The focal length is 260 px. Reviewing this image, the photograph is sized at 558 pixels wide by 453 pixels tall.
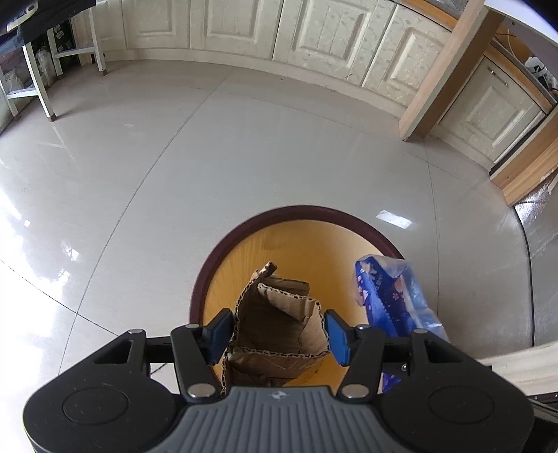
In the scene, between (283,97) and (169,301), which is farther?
(283,97)

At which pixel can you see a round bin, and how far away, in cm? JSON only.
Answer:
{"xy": [300, 212], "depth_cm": 29.5}

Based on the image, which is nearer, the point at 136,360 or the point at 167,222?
the point at 136,360

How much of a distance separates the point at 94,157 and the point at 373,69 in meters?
0.966

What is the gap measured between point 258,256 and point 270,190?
0.324 m

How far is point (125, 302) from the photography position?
1.498 feet

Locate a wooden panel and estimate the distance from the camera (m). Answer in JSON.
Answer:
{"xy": [442, 73], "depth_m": 0.524}

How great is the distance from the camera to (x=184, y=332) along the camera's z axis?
96 millimetres

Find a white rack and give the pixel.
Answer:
(38,84)

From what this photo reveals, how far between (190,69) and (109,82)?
36.0 centimetres

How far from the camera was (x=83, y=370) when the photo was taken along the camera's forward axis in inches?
2.26

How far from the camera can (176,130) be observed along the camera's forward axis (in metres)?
0.654

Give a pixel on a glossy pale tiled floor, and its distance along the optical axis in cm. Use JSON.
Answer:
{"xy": [208, 157], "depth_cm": 62.6}

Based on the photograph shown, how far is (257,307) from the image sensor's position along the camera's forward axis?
0.164 m

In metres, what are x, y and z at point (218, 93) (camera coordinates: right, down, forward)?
(-0.204, -0.551, 0.748)

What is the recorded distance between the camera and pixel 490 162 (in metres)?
0.831

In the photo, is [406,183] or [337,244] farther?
[406,183]

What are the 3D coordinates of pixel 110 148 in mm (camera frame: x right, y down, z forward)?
(-489, -310, 598)

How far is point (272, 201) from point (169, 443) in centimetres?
58.3

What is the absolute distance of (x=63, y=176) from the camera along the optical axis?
0.539 m

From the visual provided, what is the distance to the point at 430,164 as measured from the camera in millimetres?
776
